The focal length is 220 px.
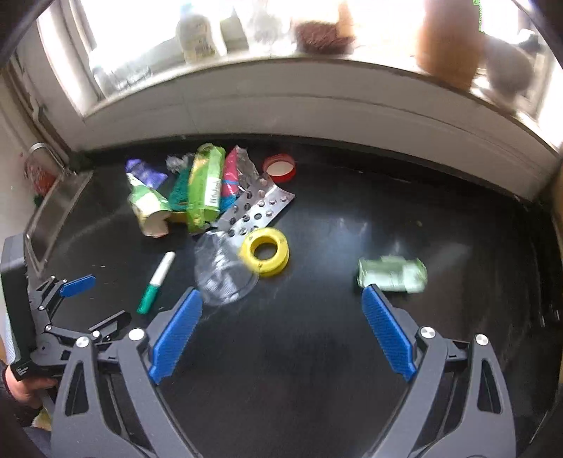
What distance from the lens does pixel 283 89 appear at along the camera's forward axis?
9.81 inches

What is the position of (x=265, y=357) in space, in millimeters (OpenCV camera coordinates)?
(-19, 137, 207)

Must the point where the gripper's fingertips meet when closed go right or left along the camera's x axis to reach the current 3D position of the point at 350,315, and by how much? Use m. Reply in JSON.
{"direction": "right", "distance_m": 0.074}

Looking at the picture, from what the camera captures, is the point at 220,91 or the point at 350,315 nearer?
the point at 350,315

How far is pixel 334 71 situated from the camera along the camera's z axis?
0.21 m

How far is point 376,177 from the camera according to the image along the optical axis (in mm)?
309

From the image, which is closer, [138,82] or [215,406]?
[215,406]

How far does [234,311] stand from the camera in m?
0.24

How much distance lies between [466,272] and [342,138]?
10.53 inches

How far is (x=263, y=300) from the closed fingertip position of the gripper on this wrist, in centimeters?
12.1

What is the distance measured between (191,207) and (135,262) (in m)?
0.14

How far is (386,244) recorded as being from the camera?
253 millimetres

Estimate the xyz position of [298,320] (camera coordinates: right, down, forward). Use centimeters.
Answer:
(1.7, 9.7, 22.4)

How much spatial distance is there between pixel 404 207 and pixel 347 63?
0.21 metres

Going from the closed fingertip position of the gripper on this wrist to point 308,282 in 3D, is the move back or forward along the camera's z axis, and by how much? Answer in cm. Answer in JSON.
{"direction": "forward", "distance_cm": 11.5}

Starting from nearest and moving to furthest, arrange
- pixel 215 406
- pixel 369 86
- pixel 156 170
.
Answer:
pixel 215 406 → pixel 369 86 → pixel 156 170

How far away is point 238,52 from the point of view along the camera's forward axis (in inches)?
9.92

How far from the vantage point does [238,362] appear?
0.21 metres

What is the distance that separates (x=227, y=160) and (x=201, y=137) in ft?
0.36

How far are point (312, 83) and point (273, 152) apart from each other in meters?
0.14

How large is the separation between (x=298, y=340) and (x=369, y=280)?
0.328ft

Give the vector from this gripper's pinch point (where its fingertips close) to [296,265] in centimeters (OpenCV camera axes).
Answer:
(1.5, 0.4, 12.7)

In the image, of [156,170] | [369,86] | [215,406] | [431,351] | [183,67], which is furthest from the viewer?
[156,170]

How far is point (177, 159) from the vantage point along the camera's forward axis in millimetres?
370

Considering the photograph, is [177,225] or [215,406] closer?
[215,406]

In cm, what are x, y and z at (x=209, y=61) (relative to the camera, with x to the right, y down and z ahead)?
(-11.5, -26.9, 24.9)

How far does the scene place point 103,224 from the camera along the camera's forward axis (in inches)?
13.53
